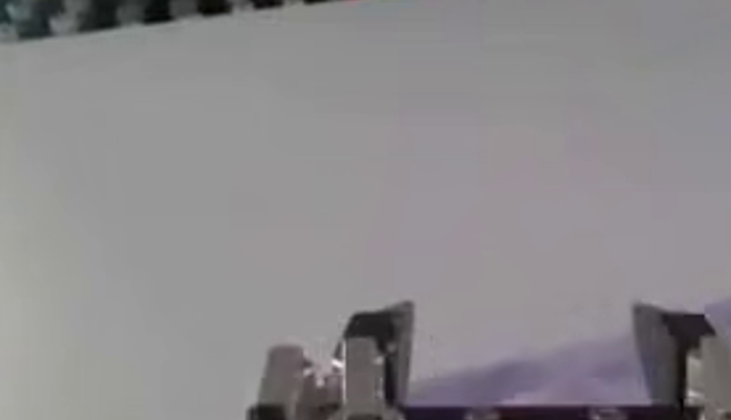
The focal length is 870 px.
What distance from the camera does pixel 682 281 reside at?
374 mm

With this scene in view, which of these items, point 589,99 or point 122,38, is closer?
point 589,99

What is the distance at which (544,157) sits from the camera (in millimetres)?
460

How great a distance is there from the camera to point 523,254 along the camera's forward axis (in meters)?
0.398

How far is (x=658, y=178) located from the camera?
43.5cm

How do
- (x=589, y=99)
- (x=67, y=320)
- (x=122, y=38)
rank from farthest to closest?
(x=122, y=38) → (x=589, y=99) → (x=67, y=320)

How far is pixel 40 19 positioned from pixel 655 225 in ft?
3.308

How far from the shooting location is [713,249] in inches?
15.29

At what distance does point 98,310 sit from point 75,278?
2.7 centimetres

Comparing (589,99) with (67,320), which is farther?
(589,99)

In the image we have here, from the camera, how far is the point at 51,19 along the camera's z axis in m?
1.158

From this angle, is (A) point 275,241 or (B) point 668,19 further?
(B) point 668,19

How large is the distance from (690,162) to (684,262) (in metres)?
0.082

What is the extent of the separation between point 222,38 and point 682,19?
1.047 feet

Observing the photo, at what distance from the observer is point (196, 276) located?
407mm

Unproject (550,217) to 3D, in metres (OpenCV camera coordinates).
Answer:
(0.090, 0.004, 0.418)

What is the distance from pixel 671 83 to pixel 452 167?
6.29 inches

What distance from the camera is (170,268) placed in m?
0.412

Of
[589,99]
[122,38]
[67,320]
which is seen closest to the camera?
[67,320]

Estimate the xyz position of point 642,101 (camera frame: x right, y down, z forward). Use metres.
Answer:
(0.165, -0.063, 0.496)

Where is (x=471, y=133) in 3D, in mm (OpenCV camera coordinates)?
(60, -43, 482)

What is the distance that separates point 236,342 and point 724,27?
395 mm

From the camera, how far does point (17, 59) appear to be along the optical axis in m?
0.605
